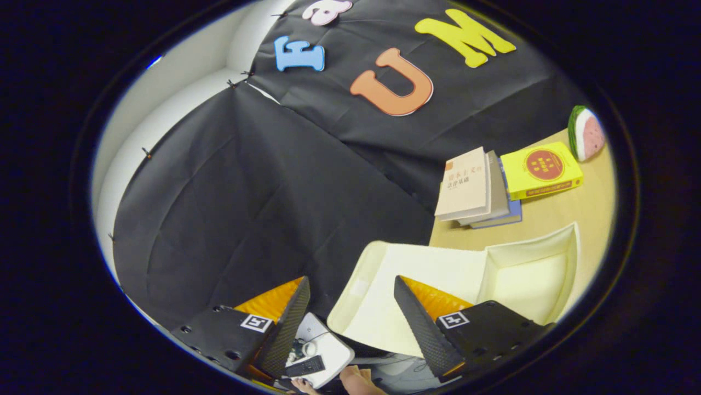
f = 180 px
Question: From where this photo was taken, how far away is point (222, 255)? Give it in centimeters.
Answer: It's 56.4cm away.

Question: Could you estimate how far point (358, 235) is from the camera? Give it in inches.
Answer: Maybe 36.0in.

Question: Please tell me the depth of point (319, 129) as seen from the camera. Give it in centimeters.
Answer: 88.5cm.

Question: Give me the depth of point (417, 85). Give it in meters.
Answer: Point (417, 85) sits about 0.536m away.

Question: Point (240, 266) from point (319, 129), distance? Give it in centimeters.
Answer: Roughly 88.9cm.

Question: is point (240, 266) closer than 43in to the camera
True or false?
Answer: True

